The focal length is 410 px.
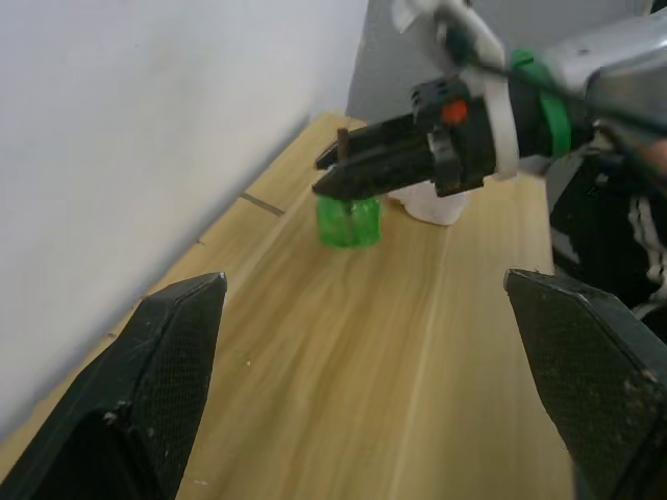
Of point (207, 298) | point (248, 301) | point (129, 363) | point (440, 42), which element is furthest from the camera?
point (248, 301)

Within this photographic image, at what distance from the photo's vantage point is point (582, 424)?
7.1 centimetres

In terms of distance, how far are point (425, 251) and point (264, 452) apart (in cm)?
21.1

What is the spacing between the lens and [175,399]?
0.07 meters

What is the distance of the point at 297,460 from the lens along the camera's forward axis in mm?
229

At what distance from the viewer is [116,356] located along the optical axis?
6.5cm

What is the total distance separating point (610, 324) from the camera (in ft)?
0.22

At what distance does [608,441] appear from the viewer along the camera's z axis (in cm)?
6.5

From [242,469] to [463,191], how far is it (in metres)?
0.20

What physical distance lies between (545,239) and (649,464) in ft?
1.26

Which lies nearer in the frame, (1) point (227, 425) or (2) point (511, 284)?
(2) point (511, 284)

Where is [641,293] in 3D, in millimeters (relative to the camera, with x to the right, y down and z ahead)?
(628, 94, 834)

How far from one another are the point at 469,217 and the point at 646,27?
0.21m

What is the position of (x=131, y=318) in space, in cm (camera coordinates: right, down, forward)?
(-3.7, 1.3, 7.5)

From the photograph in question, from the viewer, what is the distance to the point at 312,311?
0.30 m

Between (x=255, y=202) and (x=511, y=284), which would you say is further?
(x=255, y=202)

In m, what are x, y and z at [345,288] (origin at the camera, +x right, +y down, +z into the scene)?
(0.009, 0.031, 0.319)

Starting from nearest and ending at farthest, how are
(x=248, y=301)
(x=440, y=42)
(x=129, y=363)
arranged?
1. (x=129, y=363)
2. (x=440, y=42)
3. (x=248, y=301)

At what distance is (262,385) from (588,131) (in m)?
0.23

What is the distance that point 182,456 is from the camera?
70 millimetres

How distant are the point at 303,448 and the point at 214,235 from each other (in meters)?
0.18

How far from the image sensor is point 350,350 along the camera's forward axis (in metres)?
0.28

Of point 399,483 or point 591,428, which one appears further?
point 399,483
